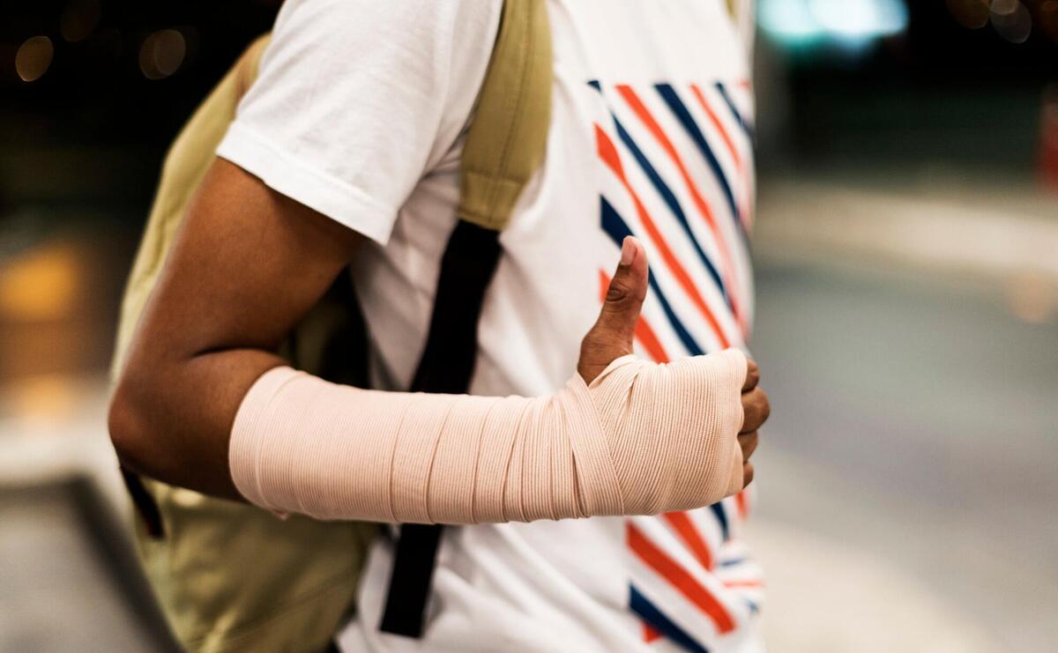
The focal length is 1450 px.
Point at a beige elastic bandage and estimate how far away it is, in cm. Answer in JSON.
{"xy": [496, 447], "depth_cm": 75.9}
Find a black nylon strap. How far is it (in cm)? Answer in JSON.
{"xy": [443, 378], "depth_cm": 82.5}
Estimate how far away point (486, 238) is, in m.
0.80
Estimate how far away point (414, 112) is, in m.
0.76
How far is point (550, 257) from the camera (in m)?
0.82
